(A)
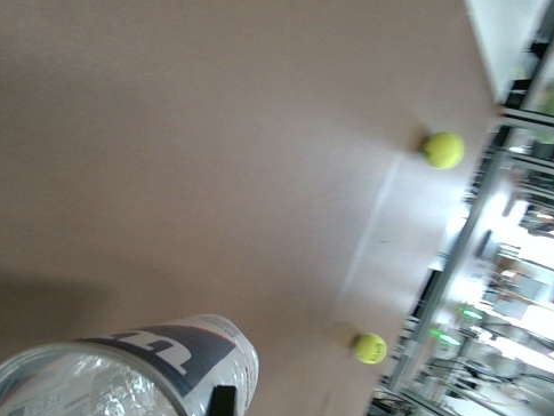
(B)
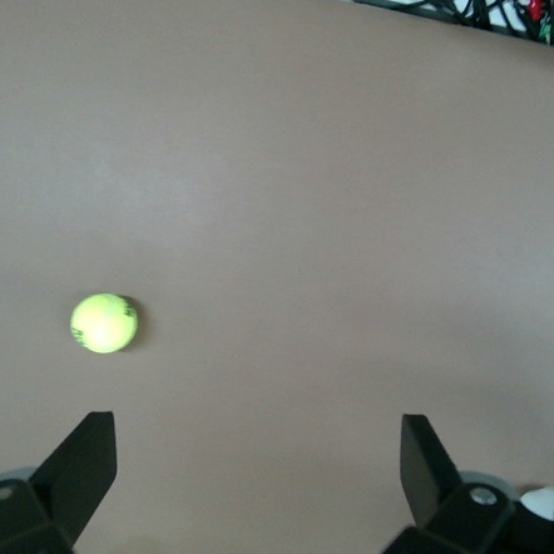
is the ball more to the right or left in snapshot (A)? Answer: right
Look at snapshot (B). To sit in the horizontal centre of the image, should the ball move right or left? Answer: right
